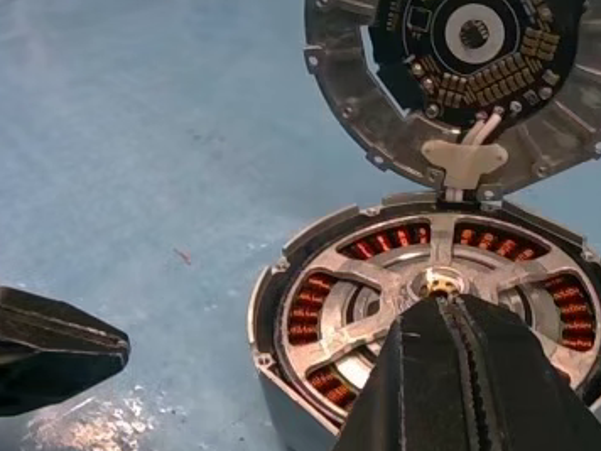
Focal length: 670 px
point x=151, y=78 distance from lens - 37.9 centimeters
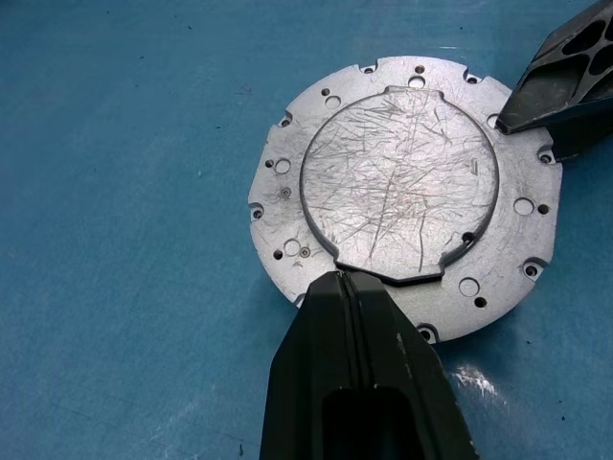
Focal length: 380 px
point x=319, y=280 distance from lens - 9.2 centimeters
